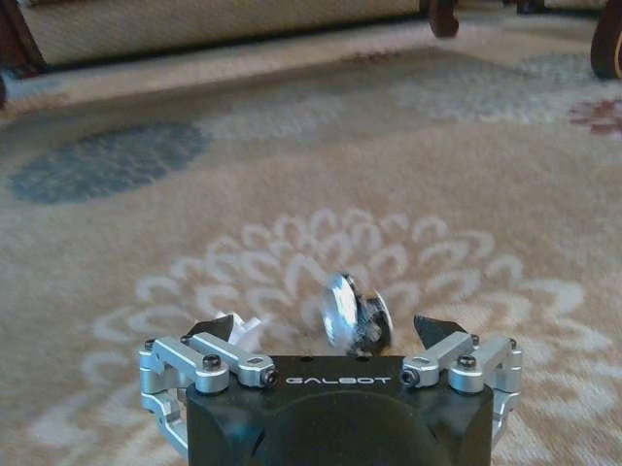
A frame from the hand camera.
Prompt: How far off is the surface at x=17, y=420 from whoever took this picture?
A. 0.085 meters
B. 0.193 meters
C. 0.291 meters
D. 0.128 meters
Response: C. 0.291 meters

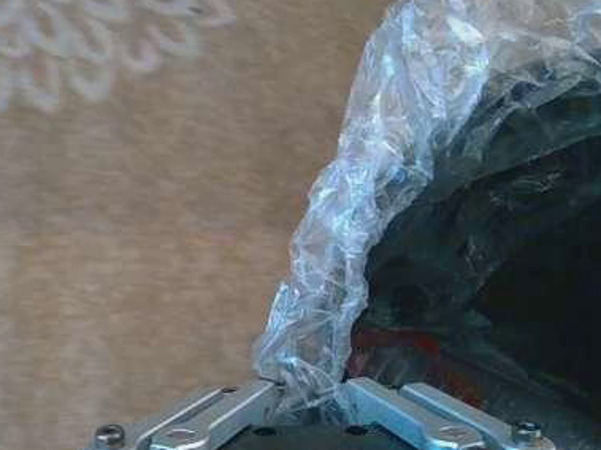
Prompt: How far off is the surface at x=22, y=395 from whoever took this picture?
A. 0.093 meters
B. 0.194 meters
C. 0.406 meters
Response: C. 0.406 meters

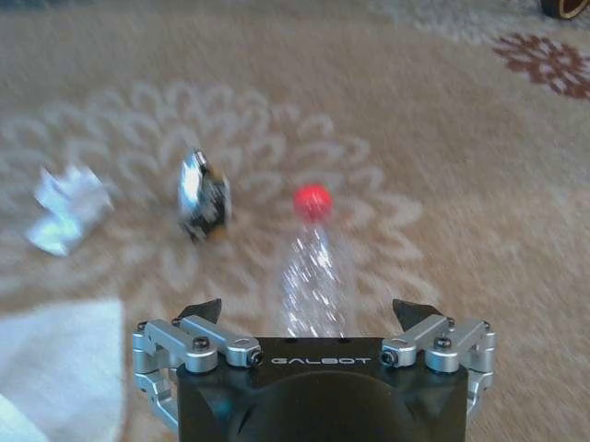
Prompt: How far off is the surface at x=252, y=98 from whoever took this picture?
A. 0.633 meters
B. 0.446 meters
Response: B. 0.446 meters

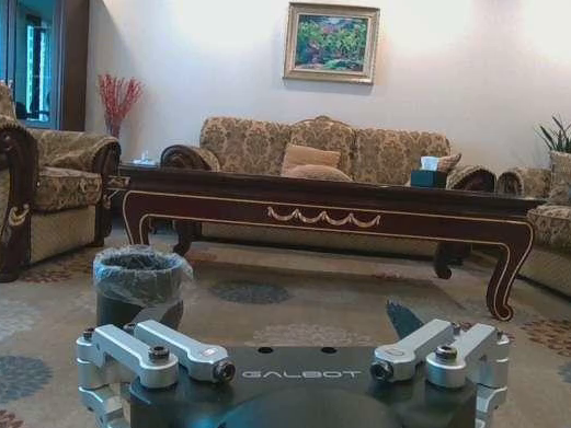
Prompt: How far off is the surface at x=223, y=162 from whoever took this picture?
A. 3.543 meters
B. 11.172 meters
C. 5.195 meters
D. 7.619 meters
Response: A. 3.543 meters

